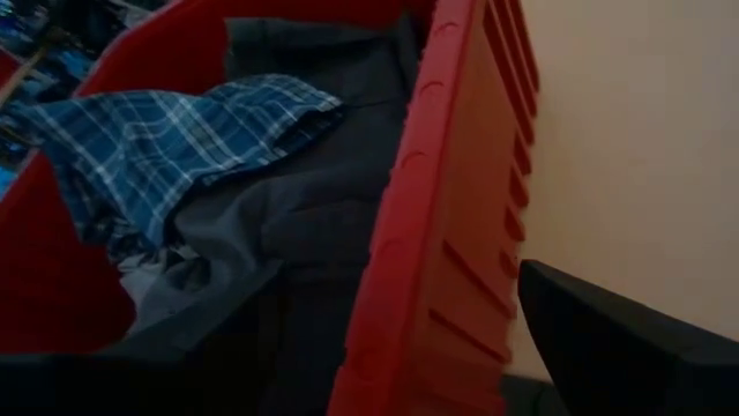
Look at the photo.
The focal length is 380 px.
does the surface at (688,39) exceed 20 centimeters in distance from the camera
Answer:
Yep
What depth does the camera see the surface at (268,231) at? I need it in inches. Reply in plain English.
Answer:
Along the camera's viewing axis, the surface at (268,231) is 10 inches out.
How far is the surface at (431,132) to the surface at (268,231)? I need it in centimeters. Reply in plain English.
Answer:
As the crow flies, the surface at (431,132) to the surface at (268,231) is 16 centimeters.
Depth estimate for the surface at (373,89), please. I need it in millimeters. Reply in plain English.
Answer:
In camera coordinates, the surface at (373,89) has a depth of 360 millimeters.
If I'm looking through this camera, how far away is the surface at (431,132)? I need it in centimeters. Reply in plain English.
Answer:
The surface at (431,132) lies at roughly 13 centimeters from the camera.
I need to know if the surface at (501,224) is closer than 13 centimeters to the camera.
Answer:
Nope
